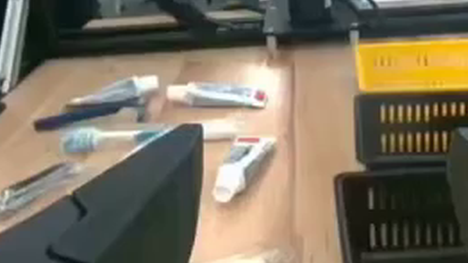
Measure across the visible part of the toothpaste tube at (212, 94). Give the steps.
Physical size: about 10.5 cm
Edge pixels: (166, 93), (266, 96)
Apparent size = sqrt((266 - 166)^2 + (96 - 93)^2) = 100 px
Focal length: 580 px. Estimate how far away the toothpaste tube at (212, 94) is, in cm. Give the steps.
Depth = focal length * physical size / apparent size = 580 * 10.5 / 100 = 60.9 cm
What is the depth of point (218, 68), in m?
0.70
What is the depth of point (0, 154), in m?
0.53
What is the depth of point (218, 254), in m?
0.38
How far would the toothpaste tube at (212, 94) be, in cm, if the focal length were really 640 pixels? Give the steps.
Depth = focal length * physical size / apparent size = 640 * 10.5 / 100 = 67.2 cm
